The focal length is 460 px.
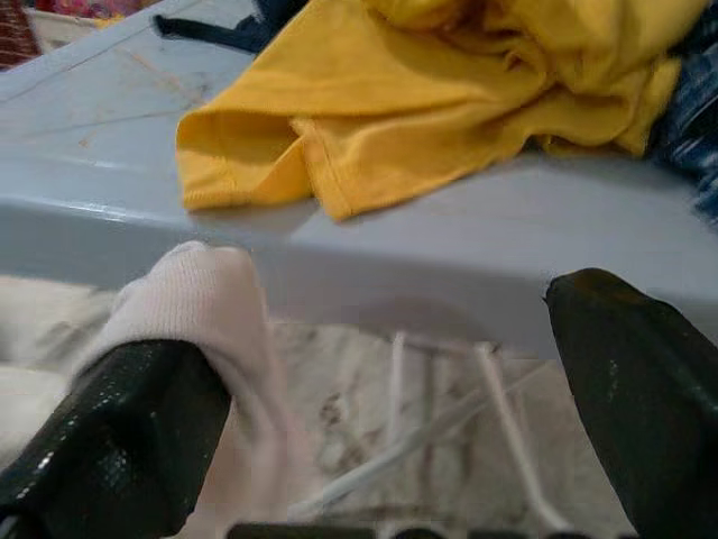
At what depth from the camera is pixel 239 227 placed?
0.515 feet

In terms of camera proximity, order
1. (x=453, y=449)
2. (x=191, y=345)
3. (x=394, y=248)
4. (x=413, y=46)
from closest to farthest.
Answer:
(x=191, y=345), (x=394, y=248), (x=413, y=46), (x=453, y=449)

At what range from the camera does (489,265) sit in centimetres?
15.2

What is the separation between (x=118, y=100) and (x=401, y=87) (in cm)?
13.8

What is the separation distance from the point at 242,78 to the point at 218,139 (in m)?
0.03

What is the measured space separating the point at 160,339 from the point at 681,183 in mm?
203

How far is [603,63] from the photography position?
0.18 meters

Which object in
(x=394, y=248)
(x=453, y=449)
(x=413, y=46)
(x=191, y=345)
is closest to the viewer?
(x=191, y=345)

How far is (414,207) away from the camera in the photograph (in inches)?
6.78

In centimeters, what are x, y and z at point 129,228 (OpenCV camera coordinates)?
(-7.8, -1.2, 15.9)

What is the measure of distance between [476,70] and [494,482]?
0.85m

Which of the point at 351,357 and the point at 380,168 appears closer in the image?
the point at 380,168

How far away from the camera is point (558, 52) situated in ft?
0.62

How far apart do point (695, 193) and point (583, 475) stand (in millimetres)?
857

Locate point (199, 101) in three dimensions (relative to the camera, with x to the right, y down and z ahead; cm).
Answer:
(-7.3, -7.6, 21.4)

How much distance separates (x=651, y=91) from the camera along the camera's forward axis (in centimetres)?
19.1

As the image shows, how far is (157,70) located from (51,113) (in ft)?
0.23

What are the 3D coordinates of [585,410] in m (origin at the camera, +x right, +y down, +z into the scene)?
(0.042, 0.027, 0.085)

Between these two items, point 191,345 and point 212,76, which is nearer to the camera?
point 191,345

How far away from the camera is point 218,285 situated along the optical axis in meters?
0.08

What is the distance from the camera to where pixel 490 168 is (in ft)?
0.65

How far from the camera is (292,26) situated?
0.19m

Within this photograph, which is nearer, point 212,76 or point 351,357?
point 212,76
